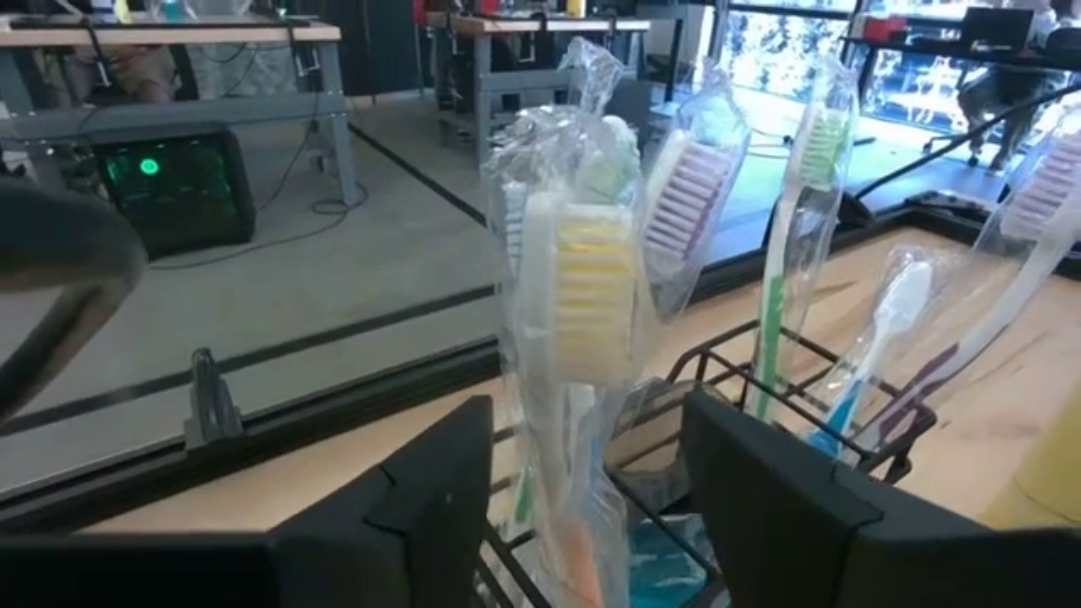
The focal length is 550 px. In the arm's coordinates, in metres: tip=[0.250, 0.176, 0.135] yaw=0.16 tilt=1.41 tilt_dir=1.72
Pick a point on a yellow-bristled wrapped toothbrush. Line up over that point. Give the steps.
Yellow-bristled wrapped toothbrush: at (575, 313)
Spot straight below the gripper: (594, 404)
Offset right in the picture: about -0.005 m
Offset up in the picture: about 0.006 m
Picture right, in the arm's axes = (cos(yaw), sin(yaw)) = (cos(0.16), sin(0.16)) = (0.987, 0.159)
Picture up, in the arm's axes = (-sin(yaw), cos(yaw)) = (-0.159, 0.987)
Move = offset right * picture right + offset up * picture up = -0.005 * (0.987, 0.159) + 0.006 * (-0.159, 0.987) = (-0.006, 0.005) m
Target = tip + move = (0.250, 0.176) + (-0.006, 0.005) = (0.244, 0.181) m
Distance to move = sqrt((-0.006)^2 + 0.005^2) = 0.008 m
Lined up to begin with (within 0.02 m)? 0.008 < 0.02, so yes
